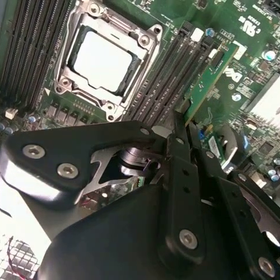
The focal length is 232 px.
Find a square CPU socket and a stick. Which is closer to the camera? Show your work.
Square CPU socket: at (104, 59), depth ~ 20.1 cm
Stick: at (209, 81), depth ~ 15.6 cm
Depths: 15.6 < 20.1
Answer: stick
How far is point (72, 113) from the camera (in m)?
0.233
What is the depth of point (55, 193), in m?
0.069
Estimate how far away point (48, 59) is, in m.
0.210
